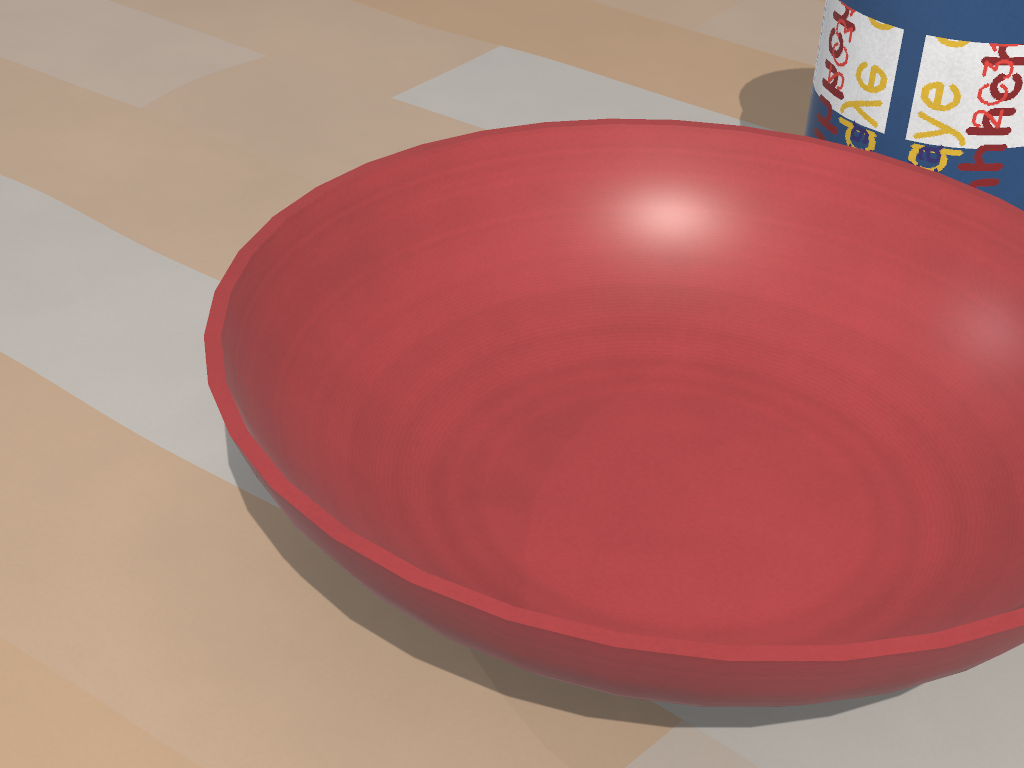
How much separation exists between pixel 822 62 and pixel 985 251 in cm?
6.9

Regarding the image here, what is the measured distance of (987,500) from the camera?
29.1cm

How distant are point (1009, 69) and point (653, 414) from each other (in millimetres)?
110

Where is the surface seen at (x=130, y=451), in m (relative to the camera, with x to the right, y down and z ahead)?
(-0.079, 0.014, 0.313)

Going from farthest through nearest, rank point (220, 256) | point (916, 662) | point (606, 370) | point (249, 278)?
point (220, 256) → point (606, 370) → point (249, 278) → point (916, 662)

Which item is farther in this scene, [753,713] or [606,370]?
[606,370]

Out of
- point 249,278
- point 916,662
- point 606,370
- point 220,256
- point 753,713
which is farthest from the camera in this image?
point 220,256

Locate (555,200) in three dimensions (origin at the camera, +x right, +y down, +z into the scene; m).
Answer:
(0.010, -0.042, 0.348)

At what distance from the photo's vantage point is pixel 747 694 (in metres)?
0.216

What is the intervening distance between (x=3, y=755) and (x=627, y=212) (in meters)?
0.182

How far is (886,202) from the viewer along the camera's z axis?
1.109 feet

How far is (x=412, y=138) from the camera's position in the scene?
1.454ft

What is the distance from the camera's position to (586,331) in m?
0.342

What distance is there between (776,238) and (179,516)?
0.148 metres

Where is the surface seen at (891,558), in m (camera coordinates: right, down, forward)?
(0.072, 0.033, 0.286)

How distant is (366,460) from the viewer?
293mm

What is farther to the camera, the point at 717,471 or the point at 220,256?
the point at 220,256

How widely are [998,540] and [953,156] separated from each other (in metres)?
0.106

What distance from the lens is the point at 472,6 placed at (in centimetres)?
53.5

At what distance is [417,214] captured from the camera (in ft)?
1.092

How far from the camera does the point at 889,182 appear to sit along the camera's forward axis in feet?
1.106

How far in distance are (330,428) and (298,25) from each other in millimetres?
260

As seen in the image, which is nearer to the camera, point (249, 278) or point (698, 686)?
point (698, 686)
